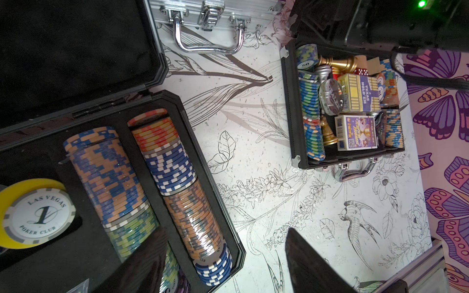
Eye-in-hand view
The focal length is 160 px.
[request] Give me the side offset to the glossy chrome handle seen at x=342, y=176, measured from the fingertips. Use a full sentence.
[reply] The sideways correction needed to align the end effector with the glossy chrome handle seen at x=342, y=176 is 23.6 cm right.
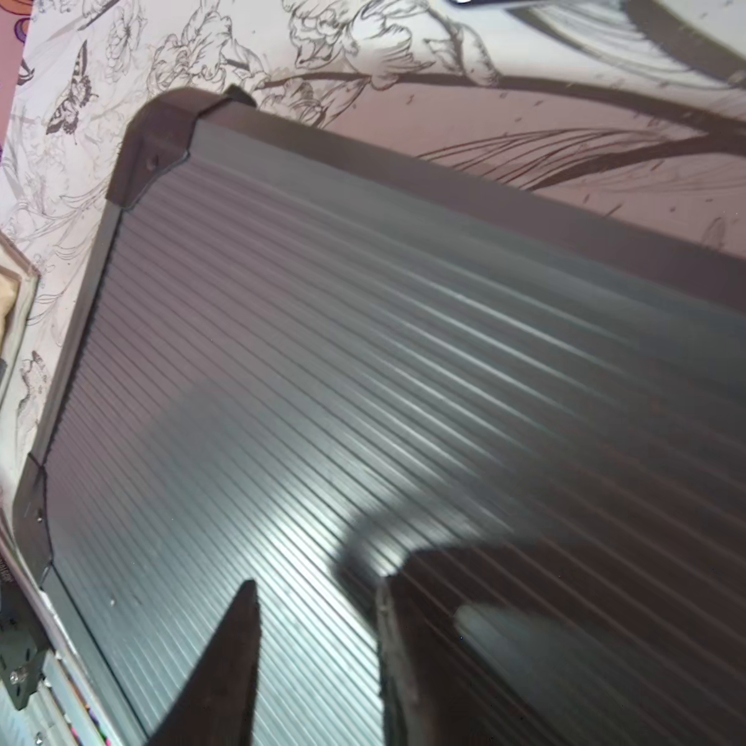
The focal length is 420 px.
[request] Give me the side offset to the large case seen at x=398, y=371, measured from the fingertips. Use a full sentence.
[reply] The sideways correction needed to align the end effector with the large case seen at x=398, y=371 is 1.8 cm right.
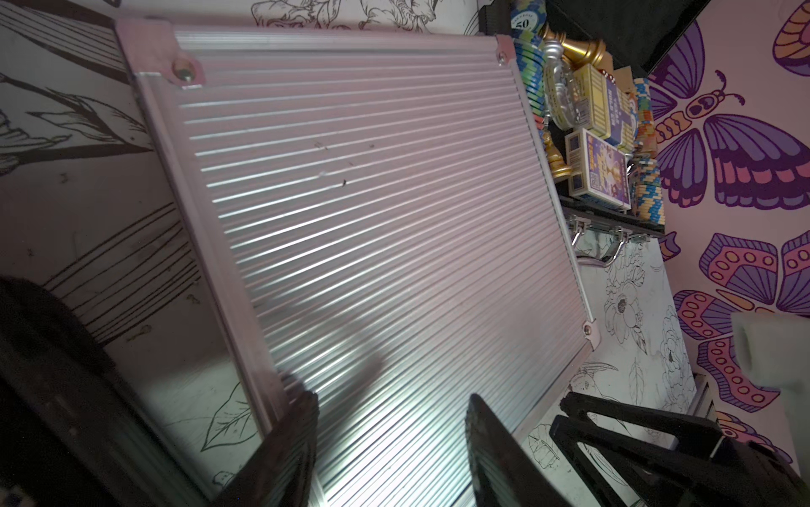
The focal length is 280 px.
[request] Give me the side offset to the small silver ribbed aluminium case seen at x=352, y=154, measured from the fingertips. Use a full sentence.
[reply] The sideways correction needed to align the end effector with the small silver ribbed aluminium case seen at x=352, y=154 is 1.7 cm left.
